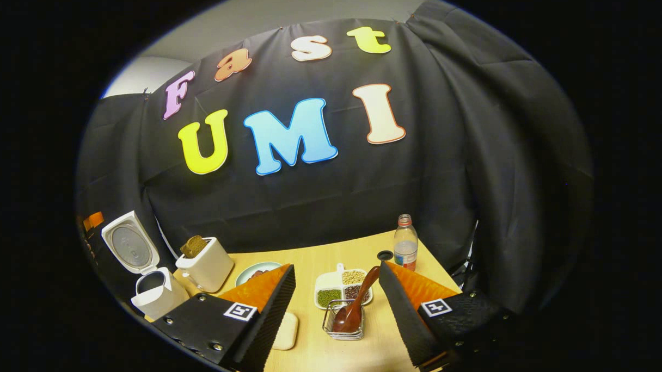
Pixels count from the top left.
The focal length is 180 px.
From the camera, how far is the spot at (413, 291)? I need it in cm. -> Around 8.3 cm
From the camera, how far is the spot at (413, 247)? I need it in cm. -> Around 34.5 cm
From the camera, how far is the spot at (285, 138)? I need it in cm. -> Around 68.0 cm
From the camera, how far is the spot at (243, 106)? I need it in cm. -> Around 63.6 cm
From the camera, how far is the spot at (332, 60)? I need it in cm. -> Around 61.0 cm
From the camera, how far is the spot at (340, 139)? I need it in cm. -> Around 68.6 cm
